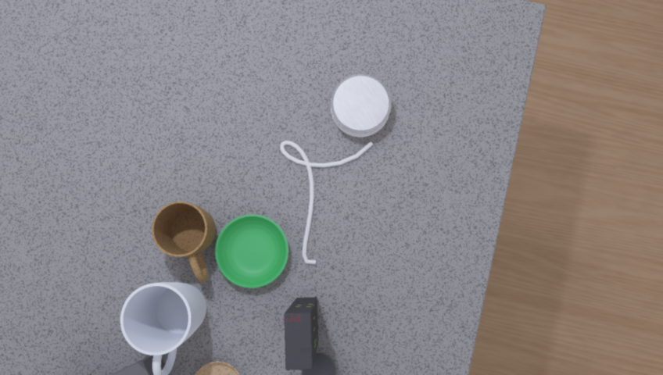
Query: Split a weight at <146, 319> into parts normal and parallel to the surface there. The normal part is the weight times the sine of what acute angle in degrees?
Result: 4 degrees.
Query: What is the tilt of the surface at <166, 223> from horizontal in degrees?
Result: 86 degrees.
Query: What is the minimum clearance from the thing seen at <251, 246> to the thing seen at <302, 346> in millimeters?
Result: 39 mm.
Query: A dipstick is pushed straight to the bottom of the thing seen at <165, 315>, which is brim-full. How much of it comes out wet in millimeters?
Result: 106 mm.
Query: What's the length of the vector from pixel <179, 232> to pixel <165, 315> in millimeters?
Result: 116 mm.
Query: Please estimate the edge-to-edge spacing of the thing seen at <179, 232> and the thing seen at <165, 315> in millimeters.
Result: 15 mm.
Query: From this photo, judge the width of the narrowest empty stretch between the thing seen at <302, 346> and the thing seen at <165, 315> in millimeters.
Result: 120 mm.
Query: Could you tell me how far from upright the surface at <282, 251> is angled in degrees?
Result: 44 degrees.
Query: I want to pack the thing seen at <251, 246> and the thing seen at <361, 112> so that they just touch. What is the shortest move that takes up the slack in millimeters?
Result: 161 mm.
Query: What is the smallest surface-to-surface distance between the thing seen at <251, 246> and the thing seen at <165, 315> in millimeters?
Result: 42 mm.
